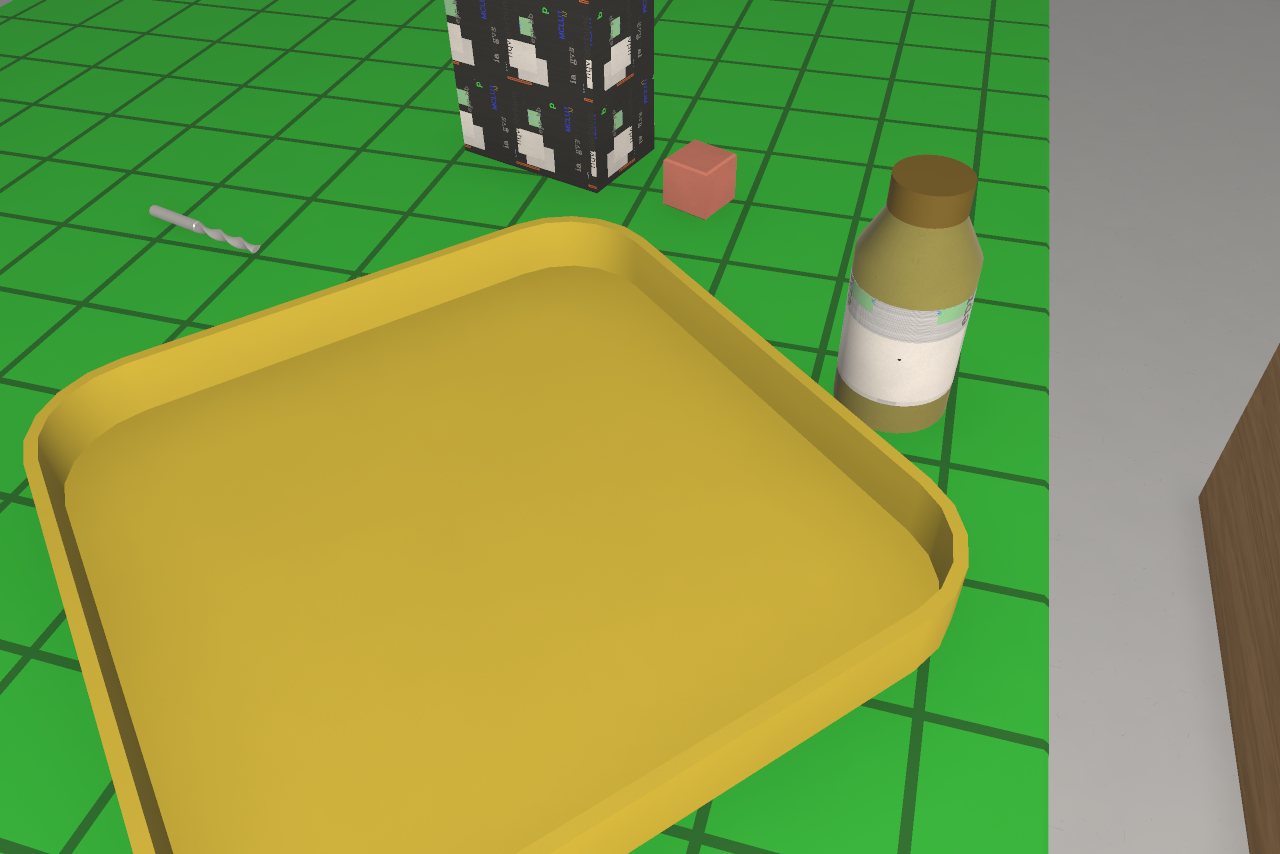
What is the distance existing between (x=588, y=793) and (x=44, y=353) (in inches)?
13.23

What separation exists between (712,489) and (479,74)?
0.296 metres

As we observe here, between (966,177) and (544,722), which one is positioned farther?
(966,177)

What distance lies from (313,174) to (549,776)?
0.405 metres

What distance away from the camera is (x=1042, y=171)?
57.6 cm

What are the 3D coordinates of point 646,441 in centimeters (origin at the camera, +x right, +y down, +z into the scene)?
(0.3, 0.6, 41.5)

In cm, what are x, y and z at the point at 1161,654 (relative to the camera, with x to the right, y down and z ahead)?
(55.1, 24.0, 107.8)

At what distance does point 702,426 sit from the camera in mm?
421

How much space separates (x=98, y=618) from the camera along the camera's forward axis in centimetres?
35.0

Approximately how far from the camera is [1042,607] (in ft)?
1.168

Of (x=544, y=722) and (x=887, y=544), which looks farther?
(x=887, y=544)

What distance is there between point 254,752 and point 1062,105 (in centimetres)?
207.1

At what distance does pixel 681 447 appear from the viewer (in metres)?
0.412

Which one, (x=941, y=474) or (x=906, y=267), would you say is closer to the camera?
(x=906, y=267)

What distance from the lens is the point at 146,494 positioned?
397mm

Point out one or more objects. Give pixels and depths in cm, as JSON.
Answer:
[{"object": "tray", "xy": [475, 557], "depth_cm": 37.2}, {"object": "bottle", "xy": [910, 297], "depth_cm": 37.5}]

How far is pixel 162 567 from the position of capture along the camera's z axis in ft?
1.215

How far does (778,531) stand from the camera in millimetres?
379
